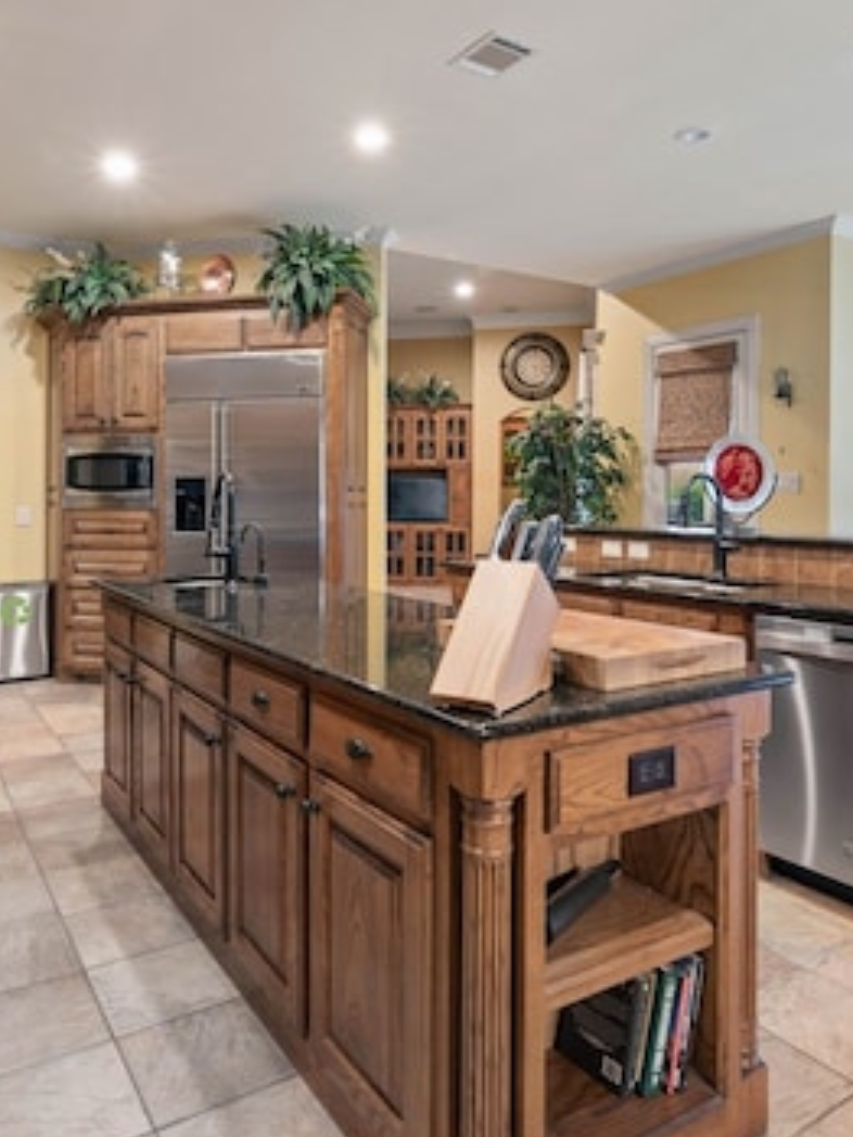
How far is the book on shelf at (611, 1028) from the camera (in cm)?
162.9
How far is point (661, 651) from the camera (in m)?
1.570
